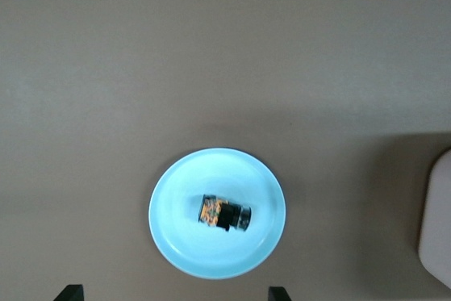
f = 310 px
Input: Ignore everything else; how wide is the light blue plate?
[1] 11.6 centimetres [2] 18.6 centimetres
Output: 2
